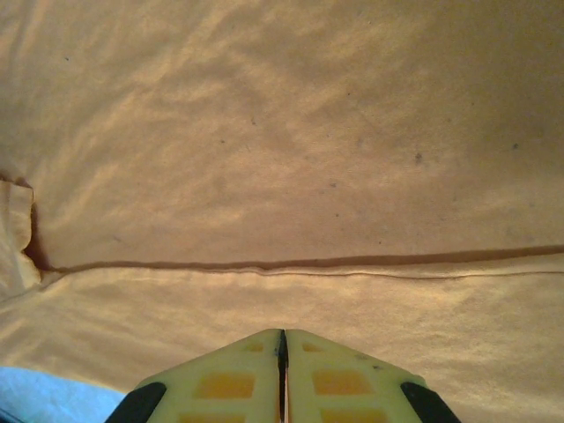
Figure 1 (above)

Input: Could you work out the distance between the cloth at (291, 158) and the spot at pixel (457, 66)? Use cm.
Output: About 8 centimetres
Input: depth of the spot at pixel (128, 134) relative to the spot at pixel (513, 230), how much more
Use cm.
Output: About 8 centimetres
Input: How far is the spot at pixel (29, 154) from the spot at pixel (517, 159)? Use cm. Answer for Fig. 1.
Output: About 32 centimetres
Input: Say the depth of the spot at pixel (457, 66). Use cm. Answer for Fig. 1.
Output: About 13 centimetres
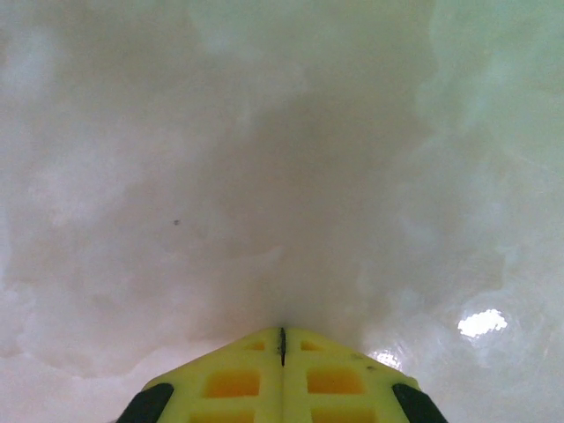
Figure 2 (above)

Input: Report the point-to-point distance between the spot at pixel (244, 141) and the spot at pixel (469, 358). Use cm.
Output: About 8 centimetres
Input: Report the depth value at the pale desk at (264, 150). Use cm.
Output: About 8 centimetres
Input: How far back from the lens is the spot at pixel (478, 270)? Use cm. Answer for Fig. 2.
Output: About 9 centimetres
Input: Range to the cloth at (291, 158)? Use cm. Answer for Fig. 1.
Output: About 17 centimetres
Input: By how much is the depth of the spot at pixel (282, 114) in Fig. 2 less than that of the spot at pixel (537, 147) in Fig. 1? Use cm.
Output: 4 centimetres
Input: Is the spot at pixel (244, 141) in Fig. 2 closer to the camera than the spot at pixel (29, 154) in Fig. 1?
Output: Yes
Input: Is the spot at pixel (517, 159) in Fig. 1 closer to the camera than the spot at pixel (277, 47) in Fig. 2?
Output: No
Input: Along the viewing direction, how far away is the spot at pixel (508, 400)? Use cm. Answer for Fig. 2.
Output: About 9 centimetres
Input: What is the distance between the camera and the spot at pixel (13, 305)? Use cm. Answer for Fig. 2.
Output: About 10 centimetres
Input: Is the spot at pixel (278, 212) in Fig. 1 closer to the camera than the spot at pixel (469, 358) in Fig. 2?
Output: No
